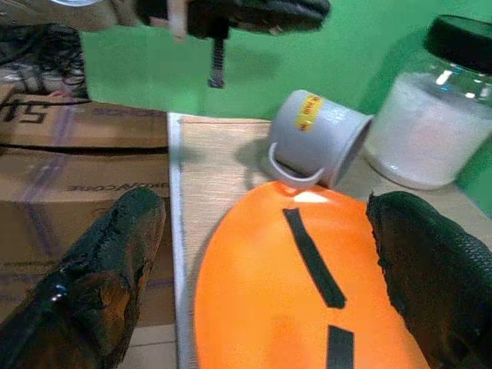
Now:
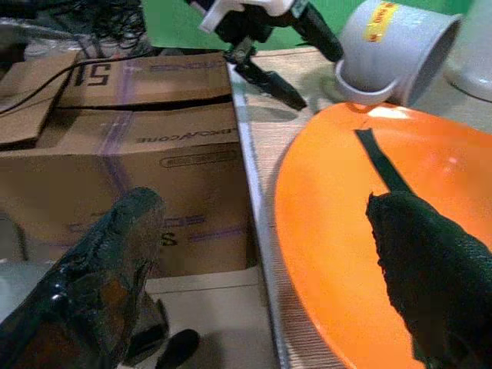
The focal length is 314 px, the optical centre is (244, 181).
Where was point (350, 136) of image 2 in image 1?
[278, 214]
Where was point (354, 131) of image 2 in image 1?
[283, 210]
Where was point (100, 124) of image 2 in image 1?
[27, 167]
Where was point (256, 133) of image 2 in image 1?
[187, 206]
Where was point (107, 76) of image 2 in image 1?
[44, 114]
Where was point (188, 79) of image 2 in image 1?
[133, 126]
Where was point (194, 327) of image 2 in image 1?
out of view
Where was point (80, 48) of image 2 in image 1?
[19, 78]
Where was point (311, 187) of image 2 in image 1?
[237, 269]
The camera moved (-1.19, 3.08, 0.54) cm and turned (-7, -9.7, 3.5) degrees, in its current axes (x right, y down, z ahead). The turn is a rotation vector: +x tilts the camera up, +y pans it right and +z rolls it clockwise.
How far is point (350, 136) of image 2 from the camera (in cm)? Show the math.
Match in image 1: (278, 214)
Lens distortion: small
Without the rotation = (278, 214) rotated by (7, 9.7, -3.5) degrees = (334, 172)
Parallax in y = 172 - 136 = 36 px
Pixels from centre = 172 - 181 = -9 px
Depth = (focal length * move down - pixels from centre * move ahead) / parallax = (314 * 3.08 - (-9) * 0.54) / 36 = (967.12 - (-4.86)) / 36 = 971.98 / 36 = 27.0 cm
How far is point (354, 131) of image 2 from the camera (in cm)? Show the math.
Match in image 1: (283, 210)
Lens distortion: small
Without the rotation = (283, 210) rotated by (7, 9.7, -3.5) degrees = (339, 168)
Parallax in y = 168 - 131 = 37 px
Pixels from centre = 168 - 181 = -13 px
Depth = (focal length * move down - pixels from centre * move ahead) / parallax = (314 * 3.08 - (-13) * 0.54) / 37 = (967.12 - (-7.02)) / 37 = 974.14 / 37 = 26.3 cm
